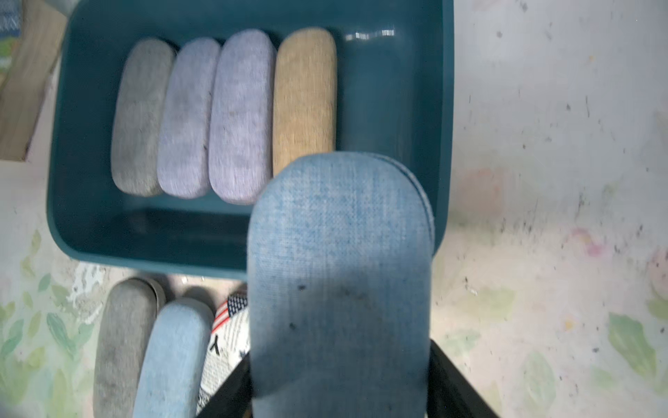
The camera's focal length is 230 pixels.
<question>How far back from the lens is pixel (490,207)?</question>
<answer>22.1 centimeters.</answer>
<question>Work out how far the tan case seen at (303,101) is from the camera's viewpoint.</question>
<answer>21.2 centimeters.</answer>
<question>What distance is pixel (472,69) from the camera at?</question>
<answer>23.1 centimeters.</answer>
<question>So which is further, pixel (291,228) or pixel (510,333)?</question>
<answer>Pixel (510,333).</answer>
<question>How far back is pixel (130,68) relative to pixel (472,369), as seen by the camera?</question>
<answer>3.8 centimeters.</answer>
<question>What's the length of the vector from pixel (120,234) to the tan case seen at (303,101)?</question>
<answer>23.6 centimeters.</answer>
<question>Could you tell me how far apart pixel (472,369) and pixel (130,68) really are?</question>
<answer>44.7 centimeters.</answer>
